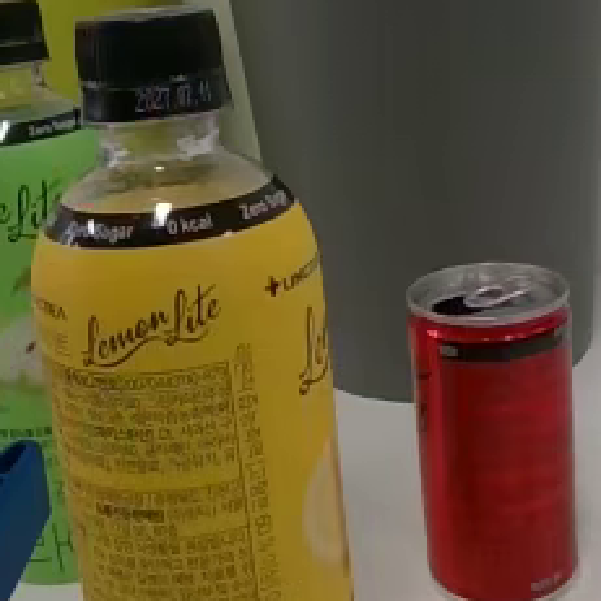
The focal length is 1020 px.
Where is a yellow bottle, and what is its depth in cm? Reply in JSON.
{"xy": [201, 485], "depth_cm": 21.0}
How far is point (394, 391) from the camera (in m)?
0.495
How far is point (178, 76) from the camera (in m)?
0.210
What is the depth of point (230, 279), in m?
0.206
